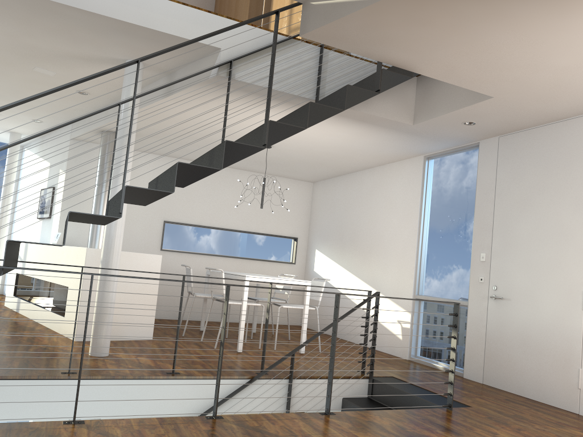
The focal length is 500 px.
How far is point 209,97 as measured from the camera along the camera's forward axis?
14.0 feet

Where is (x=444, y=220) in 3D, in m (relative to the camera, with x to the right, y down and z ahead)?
(1.57, -0.11, 5.15)

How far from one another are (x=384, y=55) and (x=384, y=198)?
304 centimetres

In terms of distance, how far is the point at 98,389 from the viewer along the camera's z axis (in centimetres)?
333

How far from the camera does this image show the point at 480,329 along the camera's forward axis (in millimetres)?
4466

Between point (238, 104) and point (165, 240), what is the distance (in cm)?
312

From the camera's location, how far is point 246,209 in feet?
24.1

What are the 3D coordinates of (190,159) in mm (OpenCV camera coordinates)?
(-1382, -994, 6902)

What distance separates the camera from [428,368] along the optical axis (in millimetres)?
4901

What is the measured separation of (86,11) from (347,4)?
181cm

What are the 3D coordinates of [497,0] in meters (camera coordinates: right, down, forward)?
(0.99, -1.11, 2.43)

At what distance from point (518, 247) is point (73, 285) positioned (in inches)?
157

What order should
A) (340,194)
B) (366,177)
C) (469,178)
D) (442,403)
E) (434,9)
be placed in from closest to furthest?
(434,9) → (442,403) → (469,178) → (366,177) → (340,194)

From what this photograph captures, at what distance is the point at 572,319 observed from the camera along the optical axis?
3.69 m

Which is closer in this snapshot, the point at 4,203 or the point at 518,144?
the point at 518,144

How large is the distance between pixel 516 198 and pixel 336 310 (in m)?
2.21

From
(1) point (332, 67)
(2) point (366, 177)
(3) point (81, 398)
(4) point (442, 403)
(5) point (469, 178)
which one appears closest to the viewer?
(3) point (81, 398)

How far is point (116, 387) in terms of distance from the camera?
11.1 feet

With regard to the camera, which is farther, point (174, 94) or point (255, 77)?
point (174, 94)

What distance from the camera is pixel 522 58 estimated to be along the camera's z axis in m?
3.01

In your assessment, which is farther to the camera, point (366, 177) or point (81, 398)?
point (366, 177)

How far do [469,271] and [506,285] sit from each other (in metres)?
0.51

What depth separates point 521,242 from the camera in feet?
13.7
